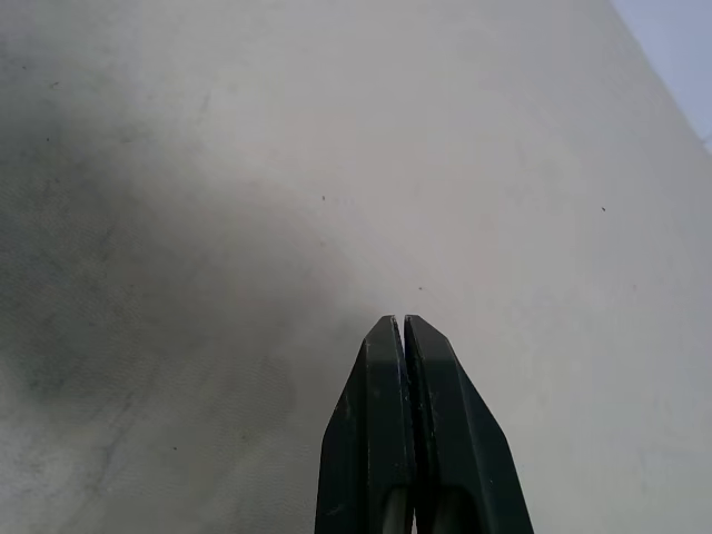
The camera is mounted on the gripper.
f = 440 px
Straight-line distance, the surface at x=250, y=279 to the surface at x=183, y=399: 36 mm.
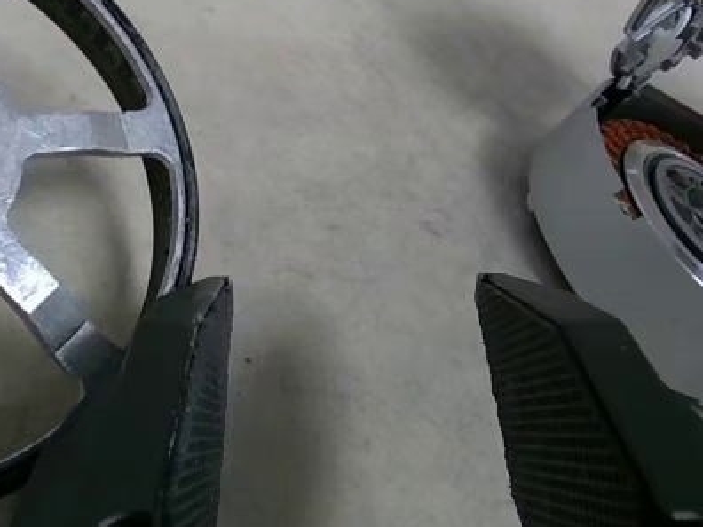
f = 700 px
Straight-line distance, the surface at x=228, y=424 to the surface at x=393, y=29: 146 mm.
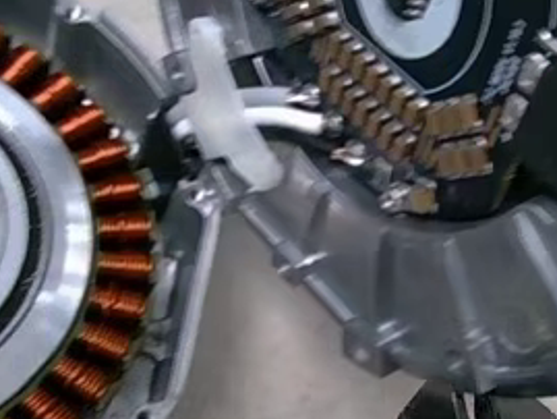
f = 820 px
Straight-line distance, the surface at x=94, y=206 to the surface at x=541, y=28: 72 mm.
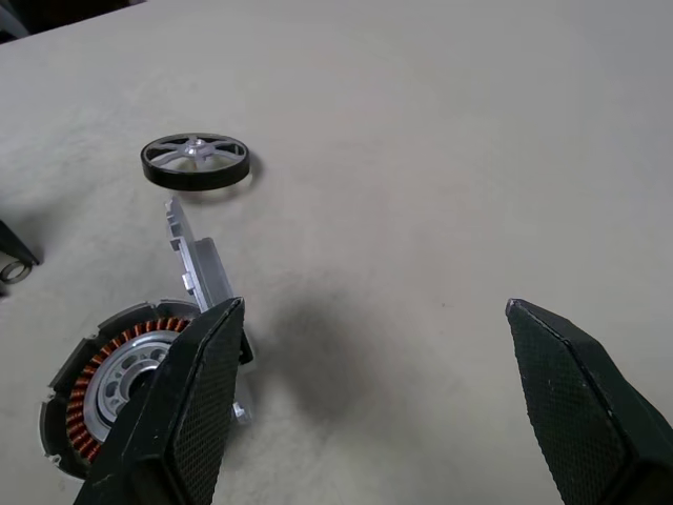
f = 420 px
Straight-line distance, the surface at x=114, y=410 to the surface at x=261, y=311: 89 mm.
